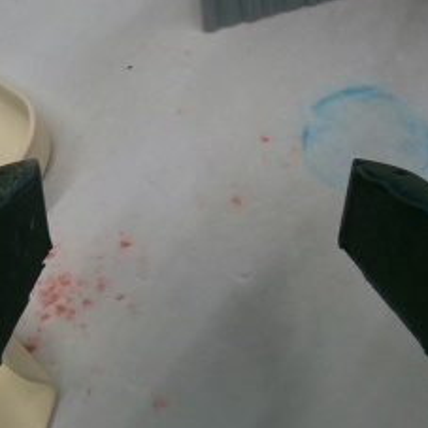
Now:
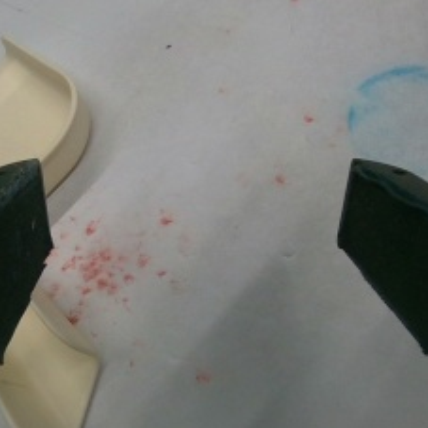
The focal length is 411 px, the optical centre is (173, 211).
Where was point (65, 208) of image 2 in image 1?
hidden
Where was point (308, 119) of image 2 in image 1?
[264, 139]
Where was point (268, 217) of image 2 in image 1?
[225, 238]
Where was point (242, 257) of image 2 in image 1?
[199, 279]
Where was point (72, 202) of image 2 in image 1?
hidden
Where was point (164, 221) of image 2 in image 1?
[123, 244]
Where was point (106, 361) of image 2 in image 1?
[63, 389]
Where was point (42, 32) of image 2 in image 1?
[5, 53]
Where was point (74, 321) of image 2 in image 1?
[32, 349]
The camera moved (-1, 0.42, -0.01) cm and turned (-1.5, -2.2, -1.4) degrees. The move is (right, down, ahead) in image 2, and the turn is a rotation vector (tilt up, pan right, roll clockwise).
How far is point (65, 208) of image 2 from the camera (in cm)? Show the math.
Same point in image 1: hidden, so can't triangulate
Estimated depth ≈ 17.8 cm
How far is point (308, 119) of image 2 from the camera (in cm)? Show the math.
Same point in image 1: (264, 139)
Lens distortion: small
Without the rotation = (264, 139) rotated by (1.5, 2.2, 1.4) degrees = (283, 130)
Shift in x = 283 − 308 = -25 px
Pixels from centre = 283 − 173 = 110 px
Depth = (focal length × move right − pixels from centre × move ahead) / shift = (411 × (-1) − 110 × (-0.01)) / (-25) = (-411 − (-1.1)) / (-25) = -409.9 / (-25) = 16.4 cm
